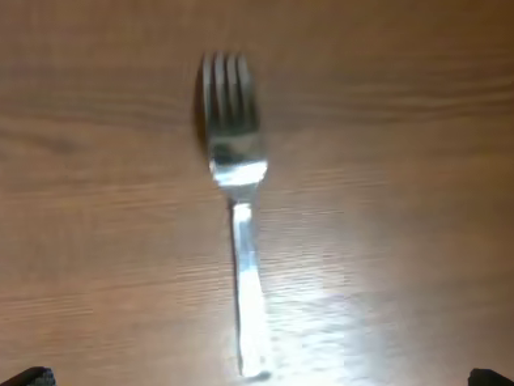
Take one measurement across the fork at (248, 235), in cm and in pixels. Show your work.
Real size: about 18.5 cm
Opposite edges: (222, 54), (269, 373)
Apparent size = sqrt((269 - 222)^2 + (373 - 54)^2) = 322 px
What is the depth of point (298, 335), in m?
0.261
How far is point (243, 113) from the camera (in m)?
0.199
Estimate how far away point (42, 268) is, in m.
0.218
